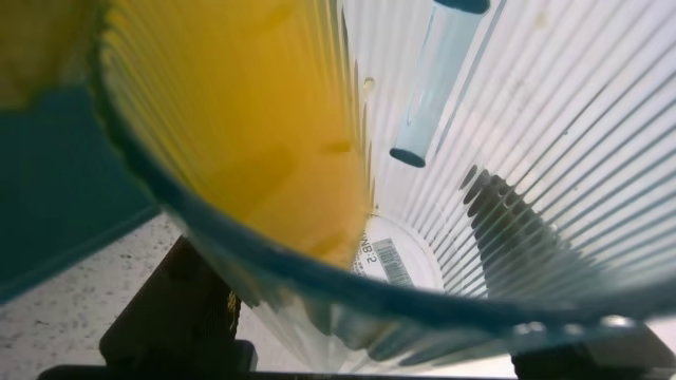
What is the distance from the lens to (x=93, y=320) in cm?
18.4

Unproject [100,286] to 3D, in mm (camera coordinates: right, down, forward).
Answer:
(-127, 50, 184)

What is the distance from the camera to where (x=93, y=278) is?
0.588 feet

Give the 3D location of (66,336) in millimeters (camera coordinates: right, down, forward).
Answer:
(-136, 72, 171)

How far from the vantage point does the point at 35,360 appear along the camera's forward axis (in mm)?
160

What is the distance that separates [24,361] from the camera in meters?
0.156

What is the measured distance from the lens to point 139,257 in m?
0.204

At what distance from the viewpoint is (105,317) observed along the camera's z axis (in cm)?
19.0

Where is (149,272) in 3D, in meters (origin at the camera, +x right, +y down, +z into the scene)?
(-0.116, 0.049, 0.213)

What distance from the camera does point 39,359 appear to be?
0.532 feet

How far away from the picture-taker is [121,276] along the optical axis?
0.195 m

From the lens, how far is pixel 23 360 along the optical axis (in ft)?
0.511
